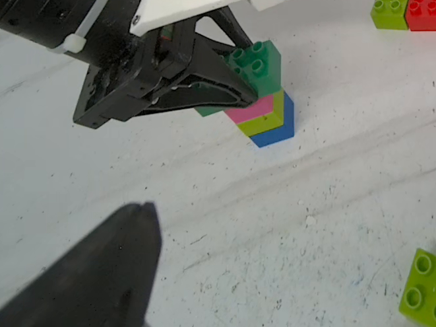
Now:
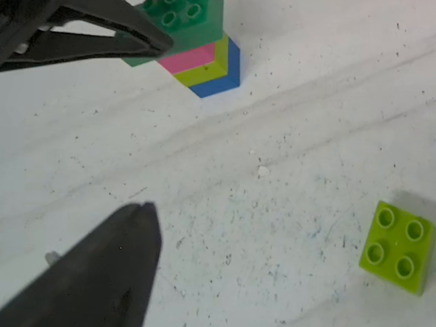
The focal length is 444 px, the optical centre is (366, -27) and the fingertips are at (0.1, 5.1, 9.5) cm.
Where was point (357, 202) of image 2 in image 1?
[398, 251]
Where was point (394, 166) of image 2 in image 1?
[431, 217]
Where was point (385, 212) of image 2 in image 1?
[422, 258]
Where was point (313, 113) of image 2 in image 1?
[356, 166]
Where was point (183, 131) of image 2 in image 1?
[239, 183]
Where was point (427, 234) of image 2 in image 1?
out of view
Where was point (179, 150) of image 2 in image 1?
[235, 200]
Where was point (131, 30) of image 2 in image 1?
[230, 87]
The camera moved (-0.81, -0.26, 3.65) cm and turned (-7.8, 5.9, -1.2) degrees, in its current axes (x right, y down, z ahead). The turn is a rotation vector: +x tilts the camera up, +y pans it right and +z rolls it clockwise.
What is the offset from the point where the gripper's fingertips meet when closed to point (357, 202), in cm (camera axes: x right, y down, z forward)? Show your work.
Same point in image 1: (398, 251)
Lens distortion: small, but non-square pixels can throw off triangulation
Depth by eye ≈ 26.5 cm
Right of the camera ≈ -0.5 cm
Down from the camera ≈ 12.7 cm
From the fingertips = (right, down, depth) - fingertips = (-0.5, 12.7, 26.5) - (0.1, 5.1, 9.5) = (-0.6, 7.6, 17.0) cm
Between the fingers? no
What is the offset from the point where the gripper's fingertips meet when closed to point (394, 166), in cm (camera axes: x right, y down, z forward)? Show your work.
Same point in image 1: (431, 217)
Lens distortion: small, but non-square pixels can throw off triangulation
Depth by eye ≈ 27.2 cm
Right of the camera ≈ 1.7 cm
Down from the camera ≈ 11.0 cm
From the fingertips = (right, down, depth) - fingertips = (1.7, 11.0, 27.2) - (0.1, 5.1, 9.5) = (1.6, 5.9, 17.7) cm
Between the fingers? no
